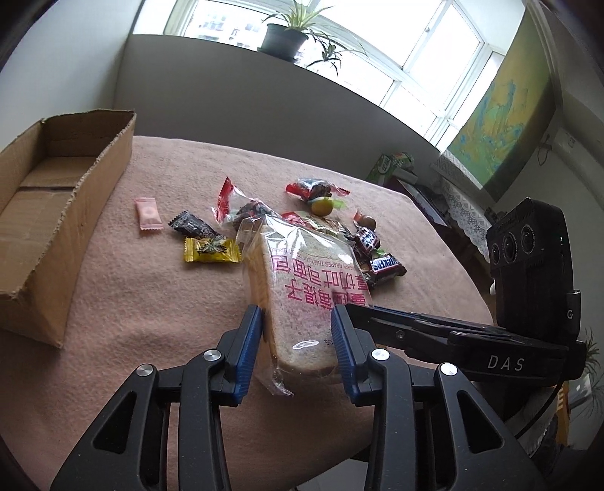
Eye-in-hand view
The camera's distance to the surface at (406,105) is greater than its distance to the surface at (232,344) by 144 cm.
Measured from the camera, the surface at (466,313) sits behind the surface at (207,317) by 15 cm.
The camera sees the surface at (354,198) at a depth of 40 cm.
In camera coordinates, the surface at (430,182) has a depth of 119 cm.
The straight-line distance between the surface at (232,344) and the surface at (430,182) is 144 cm.
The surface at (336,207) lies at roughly 30 cm from the camera.
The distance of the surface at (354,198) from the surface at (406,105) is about 179 cm.
